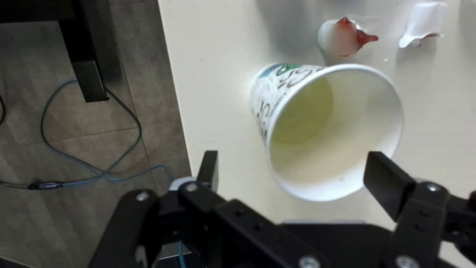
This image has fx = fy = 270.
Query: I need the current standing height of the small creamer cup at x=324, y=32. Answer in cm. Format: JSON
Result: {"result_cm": 2.9}
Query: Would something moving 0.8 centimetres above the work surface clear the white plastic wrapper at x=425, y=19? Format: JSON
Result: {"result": false}
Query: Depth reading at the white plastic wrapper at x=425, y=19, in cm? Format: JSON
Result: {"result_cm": 25.0}
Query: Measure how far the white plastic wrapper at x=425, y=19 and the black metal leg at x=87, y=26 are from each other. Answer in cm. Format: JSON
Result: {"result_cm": 91.4}
